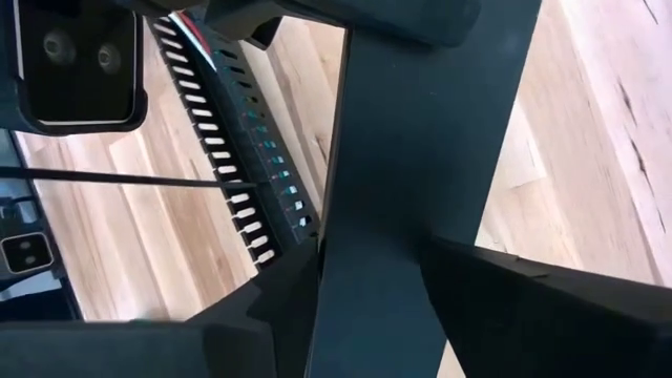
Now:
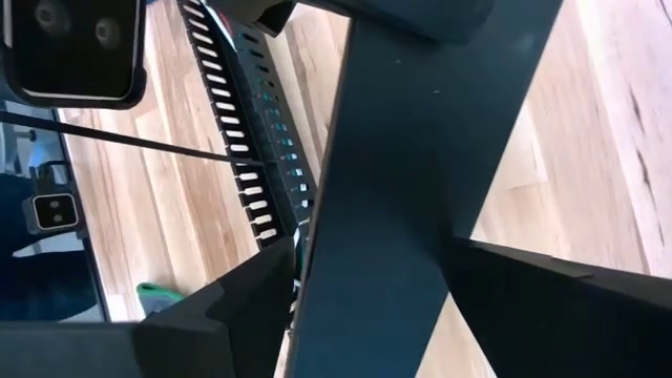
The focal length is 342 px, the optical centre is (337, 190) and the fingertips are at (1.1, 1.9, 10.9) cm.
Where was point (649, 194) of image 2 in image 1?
[646, 182]
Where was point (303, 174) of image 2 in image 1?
[298, 191]
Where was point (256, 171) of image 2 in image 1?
[247, 192]
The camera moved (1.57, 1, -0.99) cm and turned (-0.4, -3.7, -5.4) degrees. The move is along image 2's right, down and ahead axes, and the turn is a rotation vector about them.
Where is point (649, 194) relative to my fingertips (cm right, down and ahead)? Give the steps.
Same point in image 1: (646, 182)
Lens distortion: small
With the camera's turn undone = (646, 182) rotated by (0.4, 3.7, 5.4) degrees = (688, 211)
Disparity in x = 688 - 649 = 39 px
Pixels from centre = 688 - 337 = 351 px
Depth = (focal length * move right - pixels from centre * move ahead) / disparity = (342 * 1.57 - 351 * (-0.99)) / 39 = (536.94 - (-347.49)) / 39 = 884.43 / 39 = 22.7 cm
Right of the camera ≈ 21.0 cm
Down from the camera ≈ 0.3 cm
From the fingertips = (right, down, depth) - fingertips = (21.0, 0.3, 22.7) - (1.1, 1.9, 10.9) = (19.9, -1.6, 11.8) cm
Is that point where the fingertips would close? no
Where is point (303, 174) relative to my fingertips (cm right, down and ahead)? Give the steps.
Same point in image 1: (298, 191)
Lens distortion: small
With the camera's turn undone = (298, 191) rotated by (0.4, 3.7, 5.4) degrees = (320, 186)
Disparity in x = 320 - 303 = 17 px
Pixels from centre = 320 - 337 = -17 px
Depth = (focal length * move right - pixels from centre * move ahead) / disparity = (342 * 1.57 - (-17) * (-0.99)) / 17 = (536.94 - 16.83) / 17 = 520.11 / 17 = 30.6 cm
Right of the camera = (x - centre x) * depth / focal length = (303 - 337) * 30.6 / 342 = -3.0 cm
Down from the camera = (y - centre y) * depth / focal length = (174 - 190) * 30.6 / 342 = -1.4 cm
From the fingertips = (right, down, depth) - fingertips = (-3.0, -1.4, 30.6) - (1.1, 1.9, 10.9) = (-4.1, -3.3, 19.7) cm
Is that point where the fingertips would close? no
